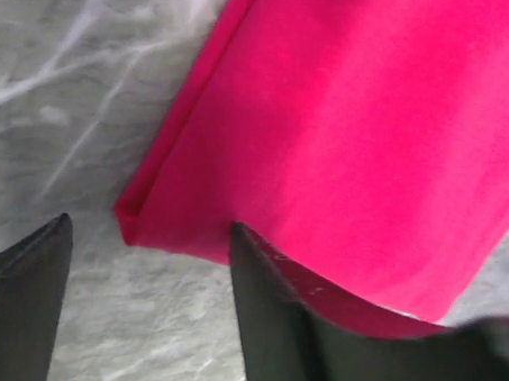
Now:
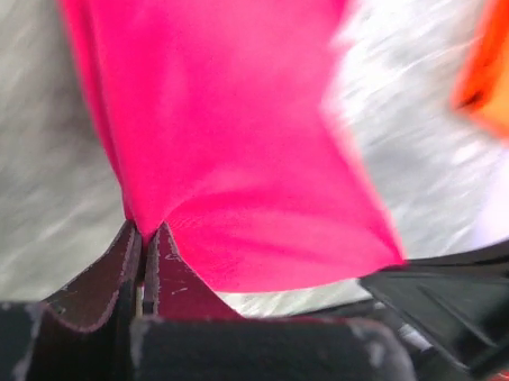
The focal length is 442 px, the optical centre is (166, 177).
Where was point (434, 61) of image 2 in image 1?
out of view
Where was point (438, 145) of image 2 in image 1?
out of view
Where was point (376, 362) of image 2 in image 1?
on the gripper
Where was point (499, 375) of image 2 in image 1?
out of view
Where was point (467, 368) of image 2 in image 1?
out of view
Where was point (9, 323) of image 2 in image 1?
on the gripper
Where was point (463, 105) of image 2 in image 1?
out of view
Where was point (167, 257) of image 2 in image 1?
on the gripper
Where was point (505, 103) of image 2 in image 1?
out of view
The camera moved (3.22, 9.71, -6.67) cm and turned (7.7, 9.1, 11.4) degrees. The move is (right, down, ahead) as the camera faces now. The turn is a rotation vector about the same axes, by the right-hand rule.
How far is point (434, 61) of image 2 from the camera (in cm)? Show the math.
Same point in image 1: out of view, so can't triangulate
Depth by eye ≈ 44.1 cm
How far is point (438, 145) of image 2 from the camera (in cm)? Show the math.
Same point in image 1: out of view, so can't triangulate
Depth by eye ≈ 50.4 cm
